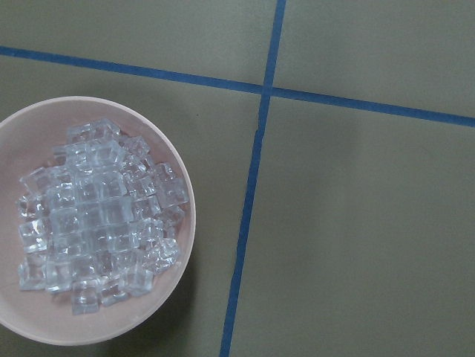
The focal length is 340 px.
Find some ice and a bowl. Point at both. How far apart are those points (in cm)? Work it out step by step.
Ice: at (84, 301), depth ≈ 31.7 cm
Bowl: at (38, 315), depth ≈ 30.0 cm
Gap across the image ≈ 3.4 cm
Depth gap = 31.7 - 30.0 = 1.7 cm
Total distance = sqrt(gap across the image^2 + depth gap^2) = sqrt(3.4^2 + 1.7^2) = 3.8 cm
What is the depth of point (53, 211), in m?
0.319
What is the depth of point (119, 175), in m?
0.320
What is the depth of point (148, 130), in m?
0.298
